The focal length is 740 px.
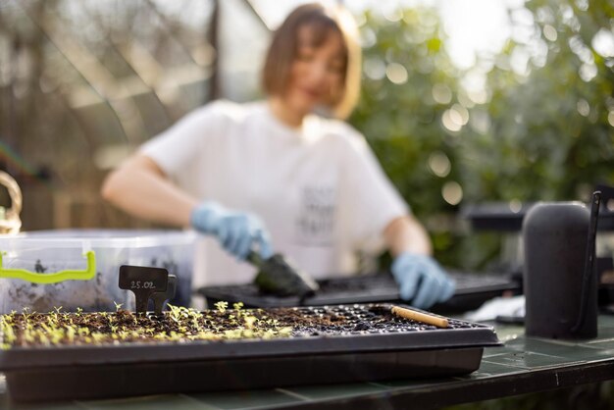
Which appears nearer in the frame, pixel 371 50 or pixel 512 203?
pixel 512 203

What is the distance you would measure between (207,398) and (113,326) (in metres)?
0.20

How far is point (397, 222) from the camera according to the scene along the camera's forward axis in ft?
8.56

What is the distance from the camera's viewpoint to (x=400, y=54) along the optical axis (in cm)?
388

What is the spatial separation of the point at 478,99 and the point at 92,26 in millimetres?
3814

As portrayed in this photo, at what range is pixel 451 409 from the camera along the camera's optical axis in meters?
2.43

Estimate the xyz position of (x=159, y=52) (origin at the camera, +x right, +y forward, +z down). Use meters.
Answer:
(-1.18, 5.94, -1.22)

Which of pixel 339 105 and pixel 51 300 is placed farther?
pixel 339 105

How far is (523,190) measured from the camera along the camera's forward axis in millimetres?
3010

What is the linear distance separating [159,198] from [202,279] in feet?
1.70

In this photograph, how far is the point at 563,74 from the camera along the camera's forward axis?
2404mm

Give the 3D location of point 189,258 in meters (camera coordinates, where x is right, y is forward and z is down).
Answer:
(-0.24, 1.54, 0.11)

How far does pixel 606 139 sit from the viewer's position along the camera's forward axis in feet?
7.55

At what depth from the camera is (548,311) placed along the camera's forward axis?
1.34m

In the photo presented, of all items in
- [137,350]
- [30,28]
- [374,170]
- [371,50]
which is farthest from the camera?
[30,28]

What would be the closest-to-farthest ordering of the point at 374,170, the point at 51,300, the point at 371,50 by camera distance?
1. the point at 51,300
2. the point at 374,170
3. the point at 371,50

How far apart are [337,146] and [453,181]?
1222 millimetres

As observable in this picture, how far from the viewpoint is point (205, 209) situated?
1.90 metres

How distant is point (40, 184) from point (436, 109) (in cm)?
460

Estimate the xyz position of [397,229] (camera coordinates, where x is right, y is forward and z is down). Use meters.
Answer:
(0.32, 2.59, 0.08)

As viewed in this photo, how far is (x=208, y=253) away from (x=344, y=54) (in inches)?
31.9

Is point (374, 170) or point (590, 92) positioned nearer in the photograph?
point (590, 92)

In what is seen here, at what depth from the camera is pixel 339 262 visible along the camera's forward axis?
2.74 meters
